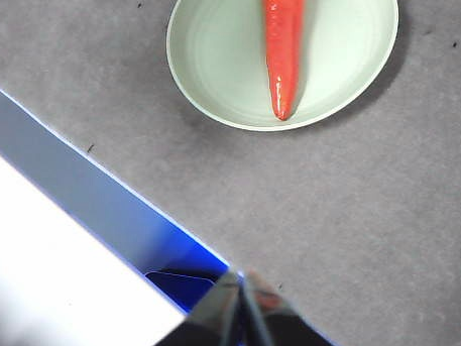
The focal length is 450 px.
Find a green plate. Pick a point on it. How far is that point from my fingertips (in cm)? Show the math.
Where the fingertips would meet: pixel (241, 280), depth ≈ 13.4 cm
Green plate: pixel (215, 32), depth ≈ 43.0 cm
Ahead = object depth − fingertip depth = 43.0 − 13.4 = 29.6 cm
Right of the fingertips ≈ -2.5 cm
Down from the fingertips ≈ -17.7 cm
Total distance = √(ahead² + right² + down²) = √(29.6² + (-2.5)² + (-17.7)²) = 34.6 cm
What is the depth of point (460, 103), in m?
0.359
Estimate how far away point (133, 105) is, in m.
0.425
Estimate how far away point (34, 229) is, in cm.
41.4
